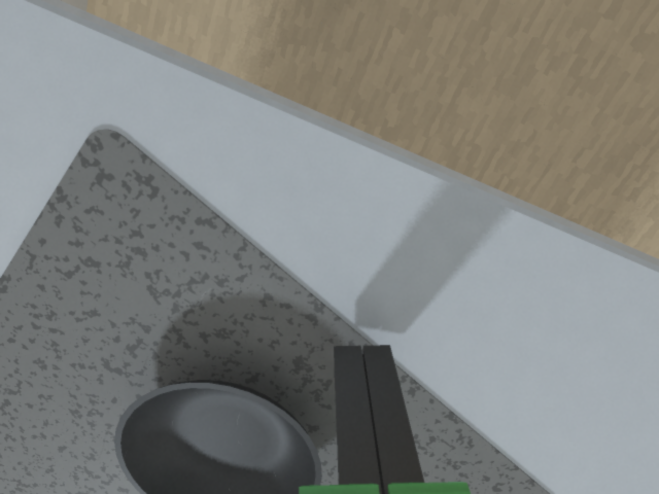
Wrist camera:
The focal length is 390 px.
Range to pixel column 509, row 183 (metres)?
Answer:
The depth is 0.744m.
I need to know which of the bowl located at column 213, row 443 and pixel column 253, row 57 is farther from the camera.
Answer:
Pixel column 253, row 57, it's more distant.
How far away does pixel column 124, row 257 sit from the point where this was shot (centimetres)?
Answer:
Estimated at 16.6cm.
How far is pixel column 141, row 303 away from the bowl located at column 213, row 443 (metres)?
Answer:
I get 0.084m.
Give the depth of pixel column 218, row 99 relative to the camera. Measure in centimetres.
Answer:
Depth: 13.9cm.
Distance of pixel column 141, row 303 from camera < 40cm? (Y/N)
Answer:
Y
